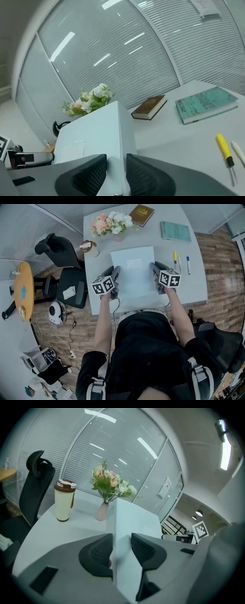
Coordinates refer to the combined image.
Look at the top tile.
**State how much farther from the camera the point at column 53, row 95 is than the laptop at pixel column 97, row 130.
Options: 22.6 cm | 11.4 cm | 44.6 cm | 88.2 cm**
88.2 cm

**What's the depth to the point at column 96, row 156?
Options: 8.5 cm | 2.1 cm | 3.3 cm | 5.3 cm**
8.5 cm

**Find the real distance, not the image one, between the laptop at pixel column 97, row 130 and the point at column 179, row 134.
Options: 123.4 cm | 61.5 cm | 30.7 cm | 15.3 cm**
30.7 cm

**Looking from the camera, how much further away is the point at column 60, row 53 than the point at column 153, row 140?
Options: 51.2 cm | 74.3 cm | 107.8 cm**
51.2 cm

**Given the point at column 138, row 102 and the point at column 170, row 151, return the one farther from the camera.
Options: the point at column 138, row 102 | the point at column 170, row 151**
the point at column 138, row 102

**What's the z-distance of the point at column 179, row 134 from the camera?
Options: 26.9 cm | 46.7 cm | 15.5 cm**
26.9 cm

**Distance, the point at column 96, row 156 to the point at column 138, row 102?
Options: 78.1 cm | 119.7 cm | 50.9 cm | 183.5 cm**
78.1 cm

